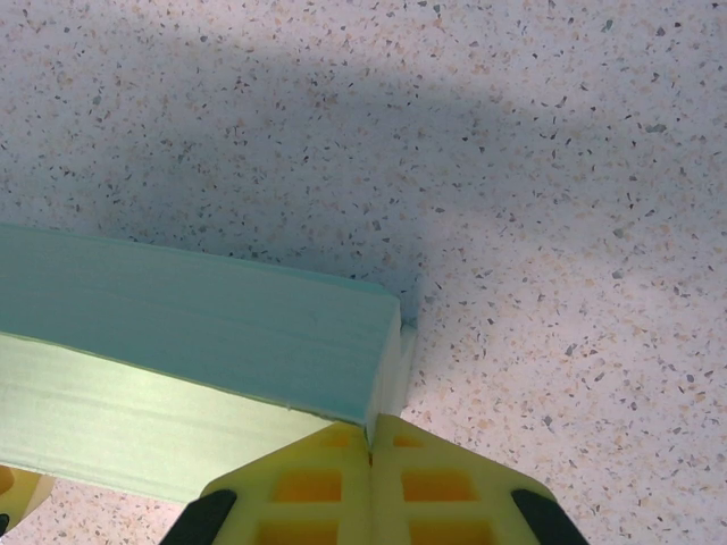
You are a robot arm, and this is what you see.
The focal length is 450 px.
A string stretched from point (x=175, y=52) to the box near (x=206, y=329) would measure seventeen centimetres.
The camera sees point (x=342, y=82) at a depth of twenty centimetres.
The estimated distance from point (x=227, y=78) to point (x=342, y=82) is six centimetres.
